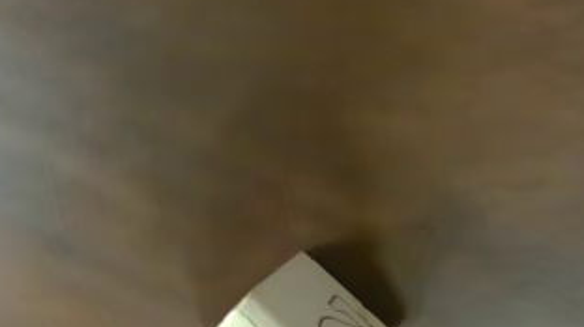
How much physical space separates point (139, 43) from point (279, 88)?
0.086ft

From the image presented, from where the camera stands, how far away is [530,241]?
0.11m

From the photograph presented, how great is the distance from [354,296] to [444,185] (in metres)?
0.03

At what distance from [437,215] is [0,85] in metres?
0.08

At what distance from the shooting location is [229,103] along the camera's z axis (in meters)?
0.11

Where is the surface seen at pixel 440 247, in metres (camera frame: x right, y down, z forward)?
(0.027, 0.015, 0.111)

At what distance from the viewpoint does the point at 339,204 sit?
11.1 cm

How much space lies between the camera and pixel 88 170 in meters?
0.11

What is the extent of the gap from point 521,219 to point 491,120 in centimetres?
1.9

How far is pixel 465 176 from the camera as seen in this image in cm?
10.8

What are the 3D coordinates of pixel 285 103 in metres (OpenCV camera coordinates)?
(-0.001, -0.010, 0.108)

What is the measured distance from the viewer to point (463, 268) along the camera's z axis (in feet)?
0.36

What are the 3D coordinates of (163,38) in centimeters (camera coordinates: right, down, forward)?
(-2.3, -2.2, 10.8)

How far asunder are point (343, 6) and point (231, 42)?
20 mm

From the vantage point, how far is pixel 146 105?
11.0 cm

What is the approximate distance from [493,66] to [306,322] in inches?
2.08

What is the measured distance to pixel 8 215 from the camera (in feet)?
0.38

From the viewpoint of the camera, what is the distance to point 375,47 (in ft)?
0.34
